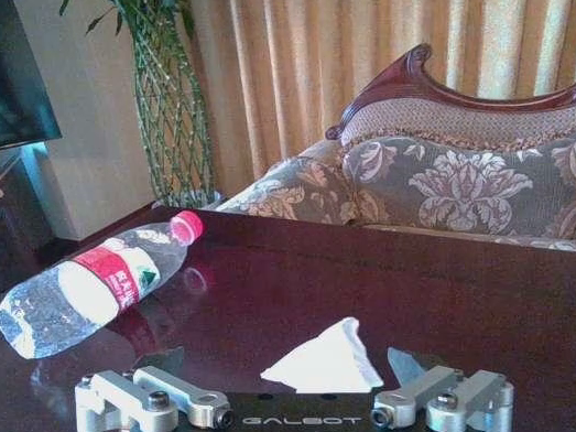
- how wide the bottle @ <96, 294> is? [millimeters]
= 61
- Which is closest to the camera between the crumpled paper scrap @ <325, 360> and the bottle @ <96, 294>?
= crumpled paper scrap
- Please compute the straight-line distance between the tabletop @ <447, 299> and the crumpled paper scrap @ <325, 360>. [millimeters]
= 132
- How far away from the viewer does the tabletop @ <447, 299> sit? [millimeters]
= 339
